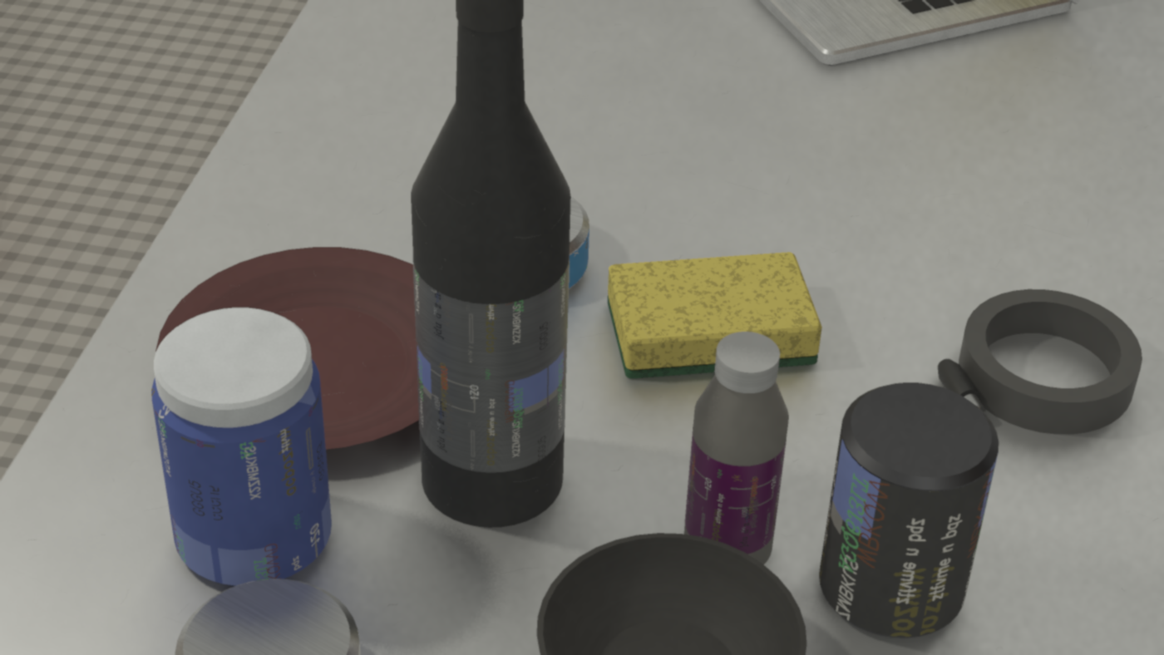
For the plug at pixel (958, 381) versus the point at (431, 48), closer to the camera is the plug at pixel (958, 381).
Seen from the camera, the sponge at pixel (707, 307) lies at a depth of 109.9 cm.
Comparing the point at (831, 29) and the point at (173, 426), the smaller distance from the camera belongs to the point at (173, 426).
